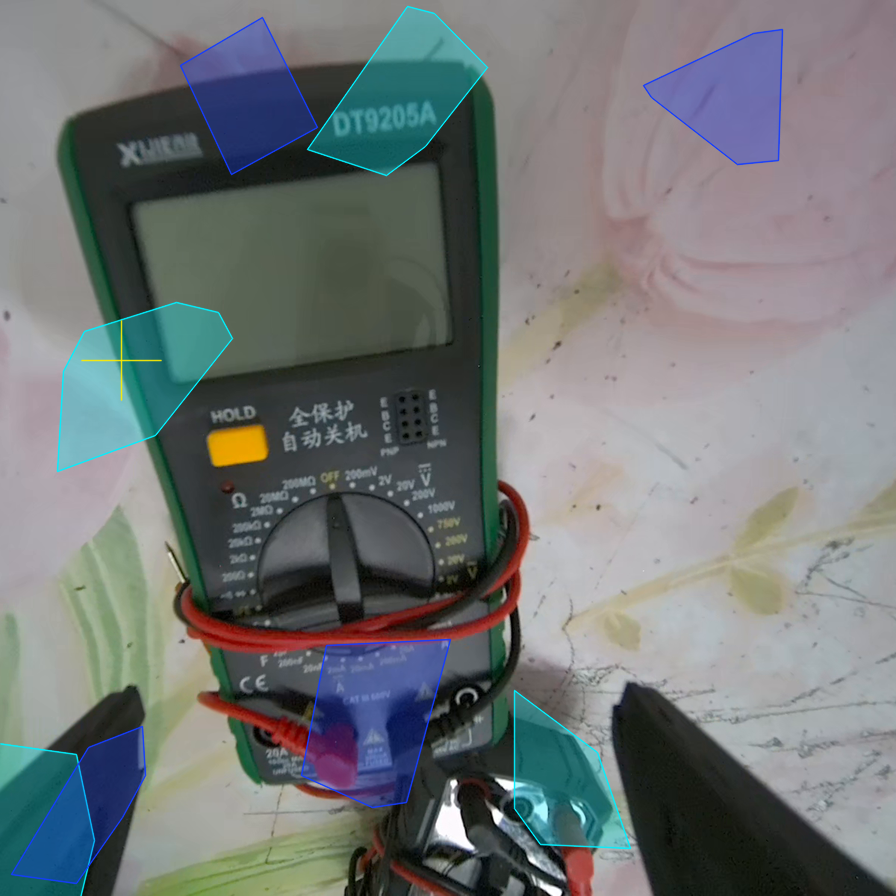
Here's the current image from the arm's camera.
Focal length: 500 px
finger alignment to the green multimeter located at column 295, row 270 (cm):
1.8 left; 6.9 up
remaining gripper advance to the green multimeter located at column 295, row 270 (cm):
4.7
